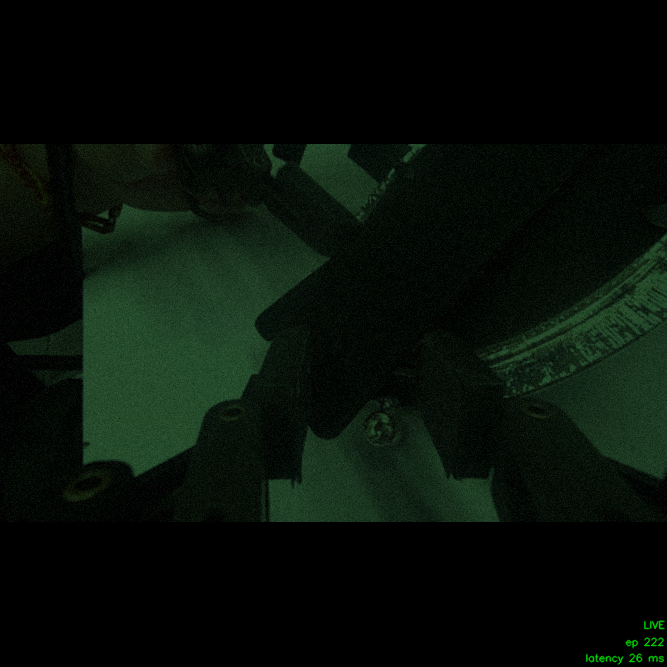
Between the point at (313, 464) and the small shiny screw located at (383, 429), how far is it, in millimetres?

~30 millimeters

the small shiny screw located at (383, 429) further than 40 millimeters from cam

yes

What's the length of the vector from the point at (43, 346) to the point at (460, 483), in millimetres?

~1848 millimeters

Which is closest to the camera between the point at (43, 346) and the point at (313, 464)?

Pretty sure it's the point at (313, 464).

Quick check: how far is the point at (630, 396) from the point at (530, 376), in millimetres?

Roughly 54 millimeters in a straight line.

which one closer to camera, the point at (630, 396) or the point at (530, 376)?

The point at (530, 376) is in front.

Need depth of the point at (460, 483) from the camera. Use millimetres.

The point at (460, 483) sits about 106 millimeters away.

